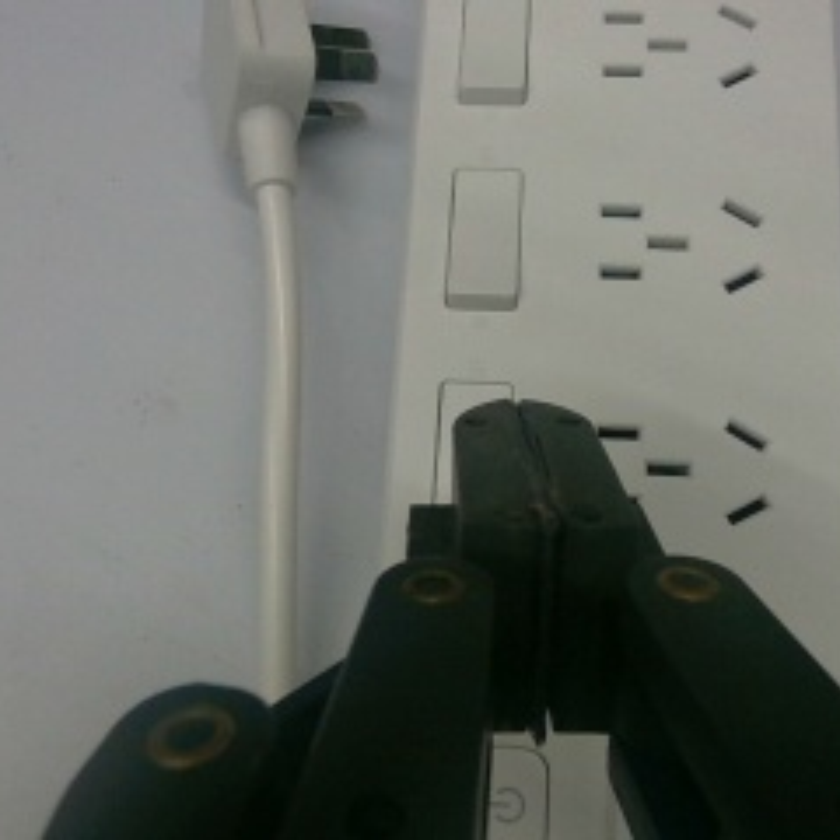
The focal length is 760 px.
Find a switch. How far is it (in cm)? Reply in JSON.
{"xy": [484, 236], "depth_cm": 14.7}
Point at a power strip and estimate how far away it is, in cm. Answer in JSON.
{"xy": [628, 288], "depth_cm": 14.4}
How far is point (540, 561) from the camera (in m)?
0.075
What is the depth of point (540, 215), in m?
0.148
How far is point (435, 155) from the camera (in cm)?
15.3
